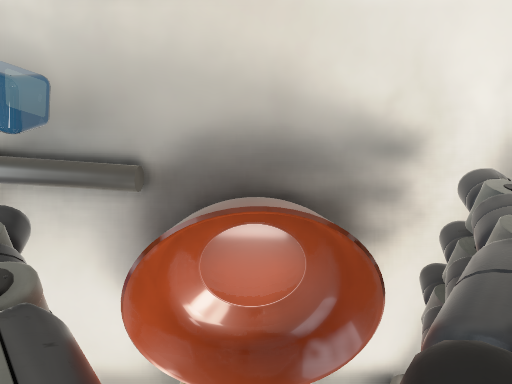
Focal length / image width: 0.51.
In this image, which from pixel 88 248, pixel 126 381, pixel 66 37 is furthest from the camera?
pixel 126 381

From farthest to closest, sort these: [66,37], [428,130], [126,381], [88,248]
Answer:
[126,381] > [88,248] > [428,130] > [66,37]

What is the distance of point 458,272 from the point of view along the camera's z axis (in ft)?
0.369

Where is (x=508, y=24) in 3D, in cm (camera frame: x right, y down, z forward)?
(13.1, -8.7, 13.9)

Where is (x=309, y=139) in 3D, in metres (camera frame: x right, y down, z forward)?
(0.032, -0.032, 0.162)

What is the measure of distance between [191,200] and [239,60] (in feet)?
0.292

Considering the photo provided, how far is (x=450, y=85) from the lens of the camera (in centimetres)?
15.1

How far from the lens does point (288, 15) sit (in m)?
0.134

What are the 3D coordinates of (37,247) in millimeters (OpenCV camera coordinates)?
(-152, 39, 188)

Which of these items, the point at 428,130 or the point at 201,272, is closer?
the point at 428,130

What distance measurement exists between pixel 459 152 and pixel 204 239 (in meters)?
0.172

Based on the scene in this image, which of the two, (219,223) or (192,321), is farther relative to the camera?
(192,321)

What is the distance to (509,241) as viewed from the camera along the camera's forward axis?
0.239ft

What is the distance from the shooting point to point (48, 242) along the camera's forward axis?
0.611 ft

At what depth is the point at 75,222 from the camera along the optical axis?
18.0cm

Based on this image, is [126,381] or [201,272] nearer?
[201,272]

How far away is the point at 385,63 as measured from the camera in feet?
0.476

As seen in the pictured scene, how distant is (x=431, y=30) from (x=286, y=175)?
0.107 meters

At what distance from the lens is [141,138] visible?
15.8 cm

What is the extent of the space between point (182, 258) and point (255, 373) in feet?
0.328

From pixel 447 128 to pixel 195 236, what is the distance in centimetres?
16.8

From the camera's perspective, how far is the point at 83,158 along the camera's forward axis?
16.1cm

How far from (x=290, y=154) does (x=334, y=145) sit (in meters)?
0.027
